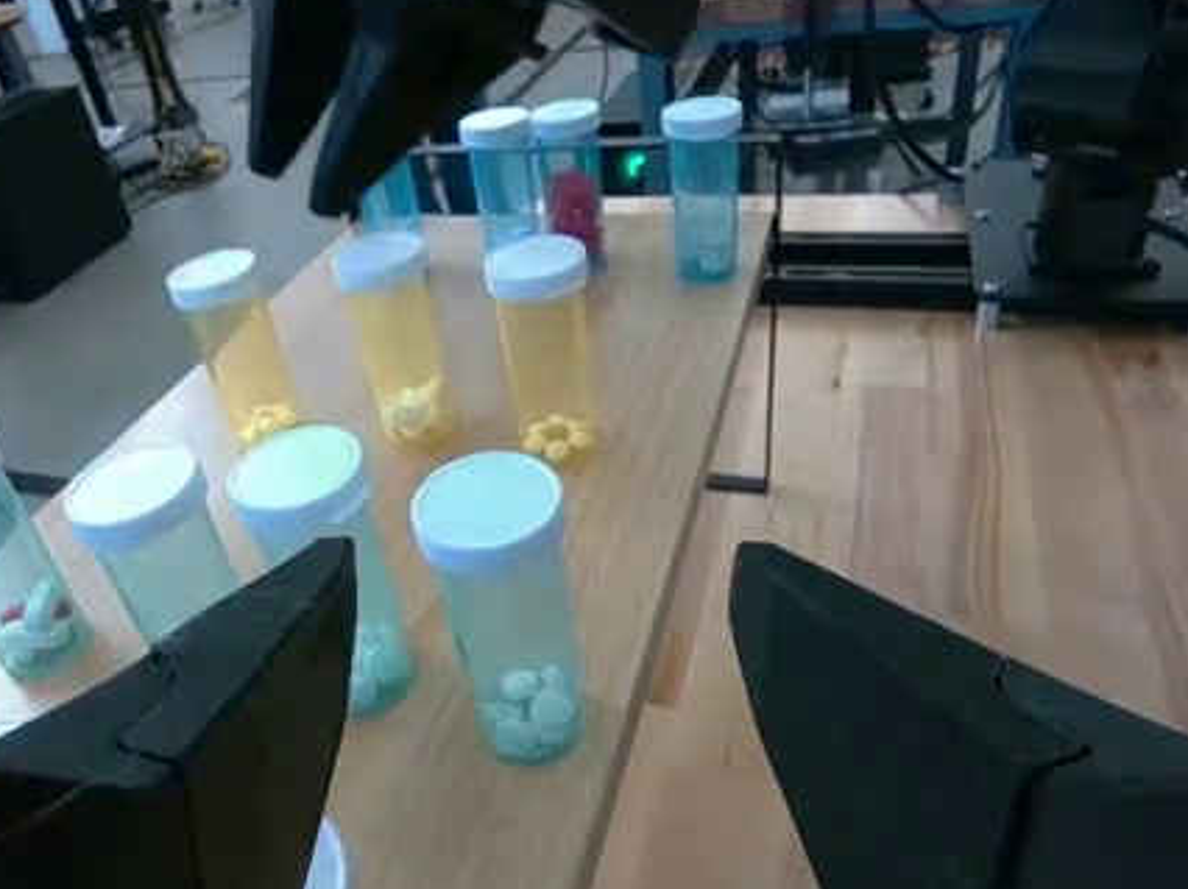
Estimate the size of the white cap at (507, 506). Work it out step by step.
Actual size ≈ 2.6 cm
Endpoints: (416, 537), (561, 489)
Size in pixels = √((561 - 416)² + (537 - 489)²) = 153 px
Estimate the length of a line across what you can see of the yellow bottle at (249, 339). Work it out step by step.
Actual size ≈ 2.3 cm
Endpoints: (203, 359), (275, 329)
Size in pixels = √((275 - 203)² + (359 - 329)²) = 78 px
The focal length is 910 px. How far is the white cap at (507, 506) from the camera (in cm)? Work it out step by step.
Depth = focal length × actual size / size in pixels = 910 × 2.6 / 153 = 15.5 cm
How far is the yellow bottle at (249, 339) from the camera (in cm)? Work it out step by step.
Depth = focal length × actual size / size in pixels = 910 × 2.3 / 78 = 26.8 cm
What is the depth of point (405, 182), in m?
0.36
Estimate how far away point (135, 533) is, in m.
0.17
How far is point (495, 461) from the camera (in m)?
0.16
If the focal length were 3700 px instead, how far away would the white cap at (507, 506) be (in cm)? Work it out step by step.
Depth = focal length × actual size / size in pixels = 3700 × 2.6 / 153 = 62.9 cm
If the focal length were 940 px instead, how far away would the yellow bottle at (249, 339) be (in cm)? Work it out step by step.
Depth = focal length × actual size / size in pixels = 940 × 2.3 / 78 = 27.7 cm
